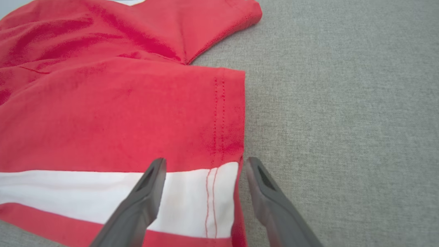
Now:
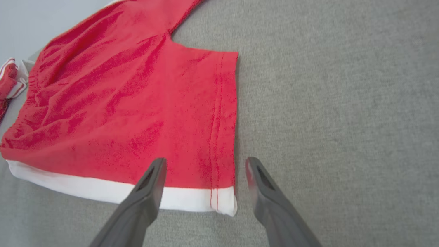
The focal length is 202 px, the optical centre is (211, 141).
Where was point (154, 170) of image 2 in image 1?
on the gripper
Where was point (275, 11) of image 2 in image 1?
[339, 183]
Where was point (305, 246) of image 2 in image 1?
on the gripper
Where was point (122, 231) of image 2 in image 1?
on the gripper
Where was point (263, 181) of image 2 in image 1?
on the gripper
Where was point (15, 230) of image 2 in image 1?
out of view
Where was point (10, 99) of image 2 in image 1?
out of view
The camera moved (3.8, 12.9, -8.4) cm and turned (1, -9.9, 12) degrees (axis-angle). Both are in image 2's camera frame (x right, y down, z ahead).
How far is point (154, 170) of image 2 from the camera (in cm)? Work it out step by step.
Same point in image 1: it moves with the camera, so can't triangulate
Estimated depth ~ 9.3 cm
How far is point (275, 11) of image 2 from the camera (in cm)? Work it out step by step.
Same point in image 1: (339, 183)
Lens distortion: small
Without the rotation = (339, 183) rotated by (-1, 9.9, -12) degrees = (403, 157)
Parallax in y = 157 - 11 = 146 px
Pixels from centre = 157 - 141 = 16 px
Depth = (focal length * move down - pixels from centre * move ahead) / parallax = (202 * 12.9 - 16 * (-8.4)) / 146 = (2605.8 - (-134.4)) / 146 = 2740.2 / 146 = 18.8 cm
